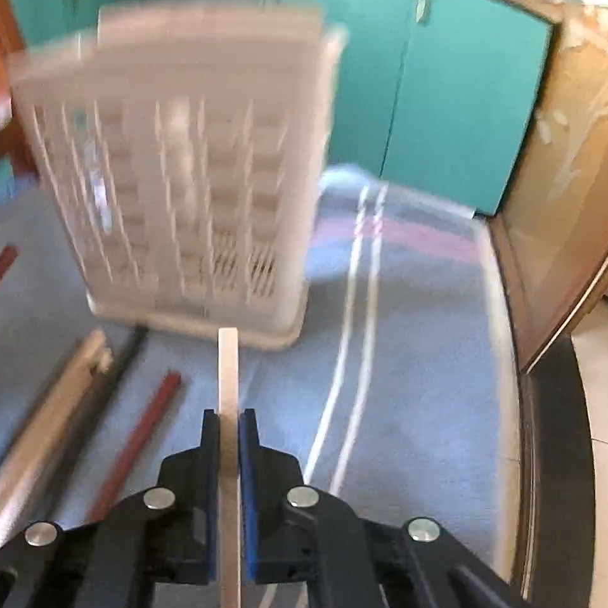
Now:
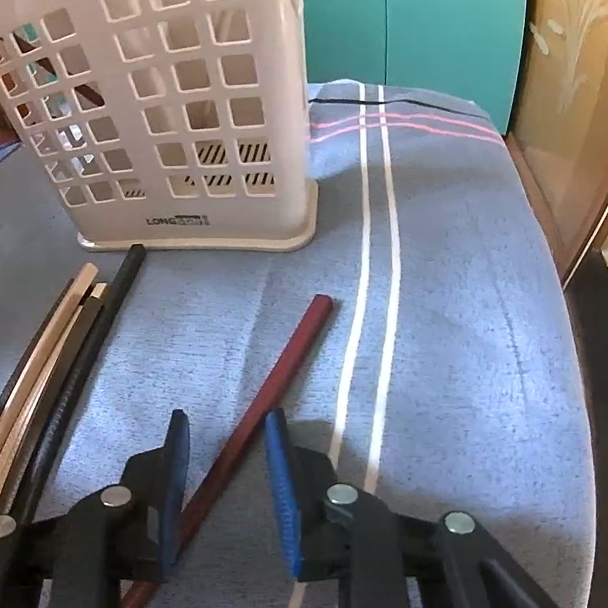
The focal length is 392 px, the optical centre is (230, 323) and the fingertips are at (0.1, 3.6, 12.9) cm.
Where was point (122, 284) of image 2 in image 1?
[126, 359]
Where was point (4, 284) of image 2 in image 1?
[11, 329]
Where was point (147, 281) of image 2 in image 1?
[147, 359]
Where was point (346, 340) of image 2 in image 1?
[312, 439]
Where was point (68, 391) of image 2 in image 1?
[67, 446]
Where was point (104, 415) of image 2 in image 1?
[104, 474]
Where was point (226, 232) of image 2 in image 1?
[222, 325]
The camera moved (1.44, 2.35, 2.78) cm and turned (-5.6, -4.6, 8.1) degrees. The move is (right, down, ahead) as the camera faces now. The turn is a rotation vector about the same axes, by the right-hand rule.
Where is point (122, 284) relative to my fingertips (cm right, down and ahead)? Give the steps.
Match in image 1: (126, 359)
Lens distortion: small
Corrected for the turn = (126, 359) rotated by (5.6, 4.6, -8.1) degrees = (163, 332)
Disparity in y = 332 - 284 = 48 px
Pixels from centre = 332 - 323 = 9 px
Depth = (focal length * move down - pixels from centre * move ahead) / disparity = (392 * 2.35 - 9 * 2.78) / 48 = (921.2 - 25.02) / 48 = 896.18 / 48 = 18.7 cm
Right of the camera ≈ -5.3 cm
Down from the camera ≈ -1.9 cm
From the fingertips = (right, down, depth) - fingertips = (-5.3, -1.9, 18.7) - (0.1, 3.6, 12.9) = (-5.4, -5.5, 5.8) cm
Would closing now pinch that exact spot? no
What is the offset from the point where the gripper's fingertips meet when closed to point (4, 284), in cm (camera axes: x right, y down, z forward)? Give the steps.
Match in image 1: (11, 329)
Lens distortion: too large to triangulate
Depth by eye ≈ 20.7 cm
Right of the camera ≈ -13.6 cm
Down from the camera ≈ -2.4 cm
From the fingertips = (right, down, depth) - fingertips = (-13.6, -2.4, 20.7) - (0.1, 3.6, 12.9) = (-13.7, -6.0, 7.8) cm
Would closing now pinch that exact spot? no
